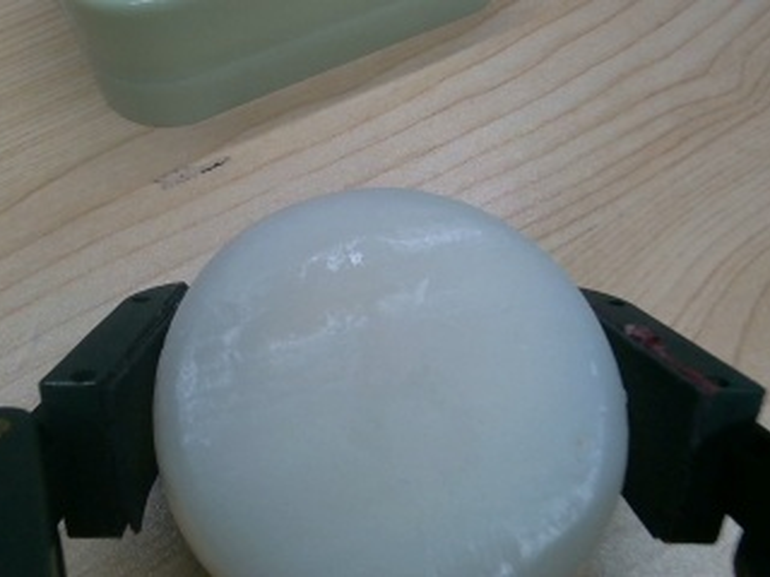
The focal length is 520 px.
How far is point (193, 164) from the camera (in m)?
0.129
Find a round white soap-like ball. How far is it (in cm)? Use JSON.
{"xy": [391, 400], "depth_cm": 6.6}
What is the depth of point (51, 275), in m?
0.116
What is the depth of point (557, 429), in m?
0.065
